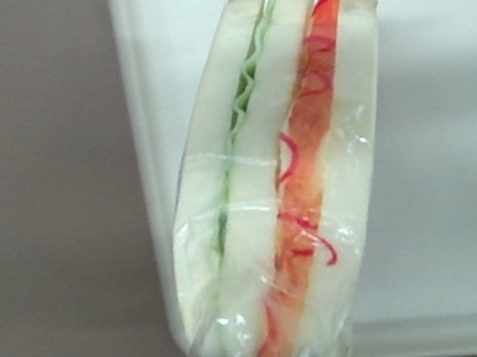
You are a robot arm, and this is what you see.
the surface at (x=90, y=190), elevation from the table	0.0 centimetres
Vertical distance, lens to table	27.6 centimetres
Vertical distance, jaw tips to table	13.7 centimetres
